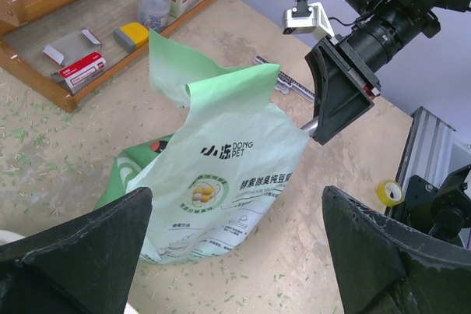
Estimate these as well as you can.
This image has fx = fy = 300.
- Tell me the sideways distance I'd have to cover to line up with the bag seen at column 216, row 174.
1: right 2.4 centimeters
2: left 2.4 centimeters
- 2
